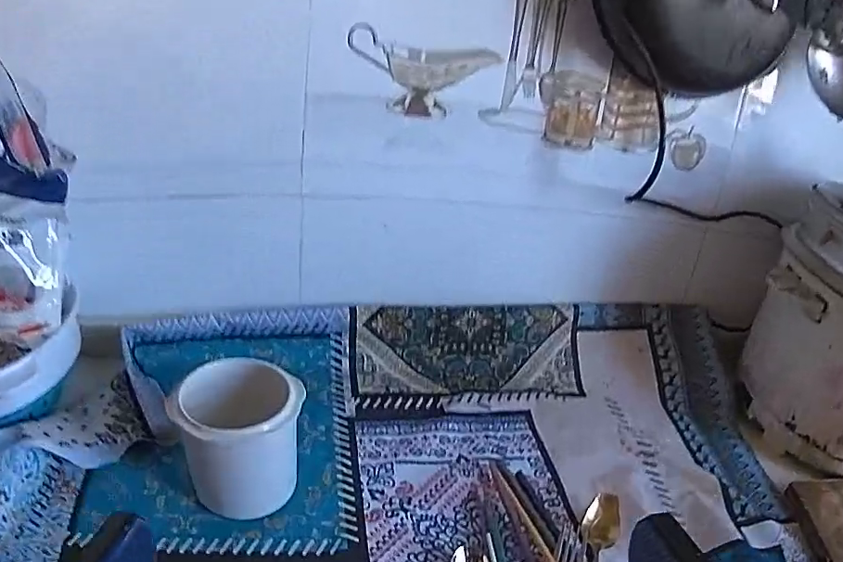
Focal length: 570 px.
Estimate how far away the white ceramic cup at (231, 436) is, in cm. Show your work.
Physical size ≈ 12.0 cm
Opposite edges: (224, 516), (239, 357)
Size in pixels = √((239 - 224)² + (516 - 357)²) = 160 px
Distance from the camera = focal length × physical size / size in pixels = 570 × 12.0 / 160 = 42.8 cm
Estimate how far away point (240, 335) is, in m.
0.554
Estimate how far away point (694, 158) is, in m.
0.510
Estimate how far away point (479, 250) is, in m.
0.553
